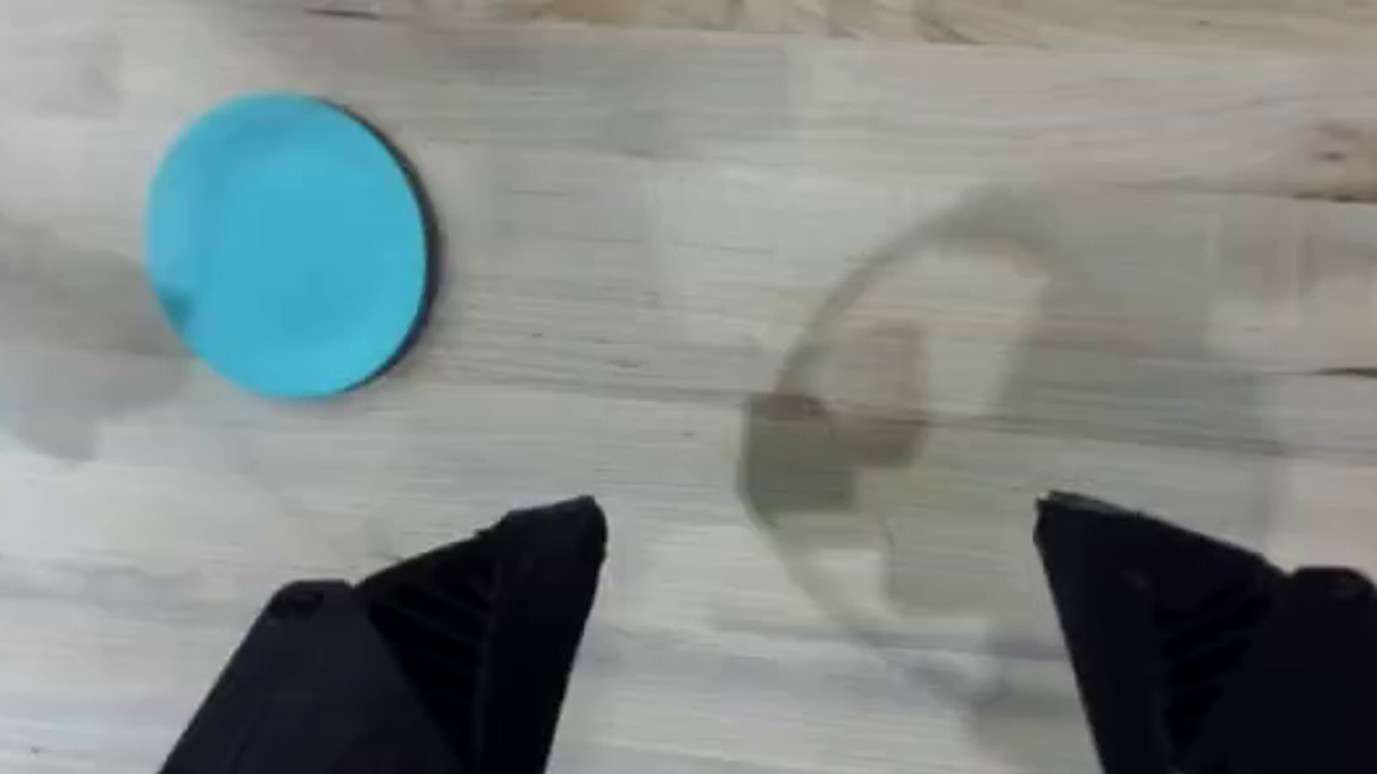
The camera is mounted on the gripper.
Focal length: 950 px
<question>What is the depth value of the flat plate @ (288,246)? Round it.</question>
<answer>37 cm.</answer>
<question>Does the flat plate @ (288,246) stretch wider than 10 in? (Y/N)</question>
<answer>N.</answer>
